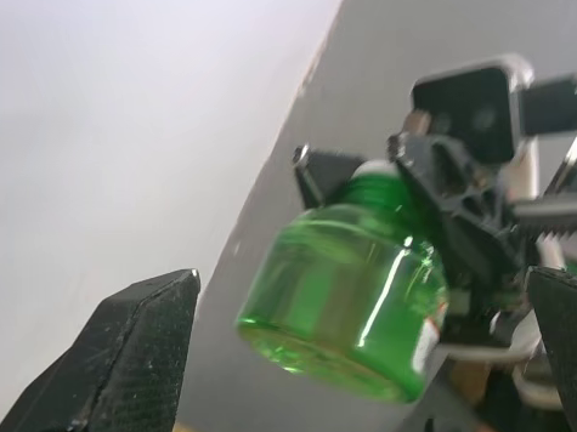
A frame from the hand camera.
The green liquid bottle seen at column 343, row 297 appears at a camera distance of 127 mm.
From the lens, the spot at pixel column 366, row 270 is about 131 mm away.
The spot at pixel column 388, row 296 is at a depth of 129 mm.
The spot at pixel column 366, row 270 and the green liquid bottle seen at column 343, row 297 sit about 11 mm from each other.
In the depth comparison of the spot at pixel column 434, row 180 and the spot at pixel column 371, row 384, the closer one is the spot at pixel column 371, row 384.
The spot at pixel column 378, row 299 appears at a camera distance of 128 mm.
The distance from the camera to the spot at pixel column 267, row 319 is 129 mm.
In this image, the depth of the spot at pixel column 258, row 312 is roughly 133 mm.
